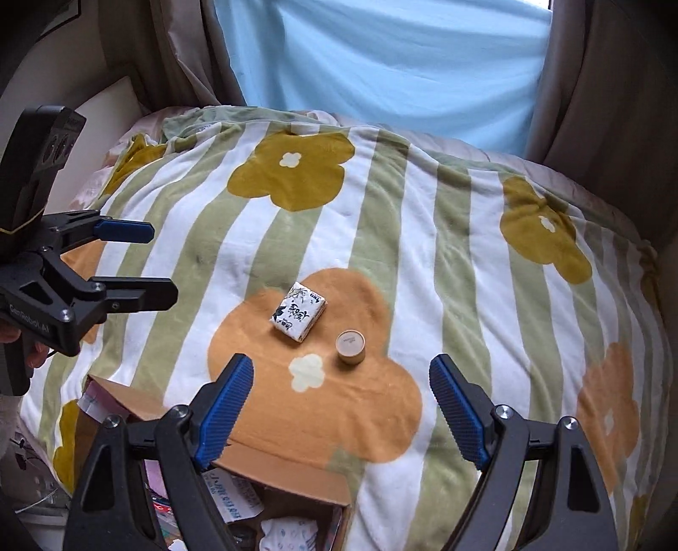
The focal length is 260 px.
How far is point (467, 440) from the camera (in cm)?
7.1
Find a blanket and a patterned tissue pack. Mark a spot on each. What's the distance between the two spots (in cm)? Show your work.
Blanket: at (432, 253), depth ~ 39.1 cm
Patterned tissue pack: at (302, 307), depth ~ 31.8 cm
Gap in the image plane ~ 20.7 cm
Depth gap = 39.1 - 31.8 = 7.3 cm
Straight-line distance = sqrt(gap in the image plane**2 + depth gap**2) = sqrt(20.7**2 + 7.3**2) = 21.9 cm
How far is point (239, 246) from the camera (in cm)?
37.7
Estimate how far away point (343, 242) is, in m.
0.386
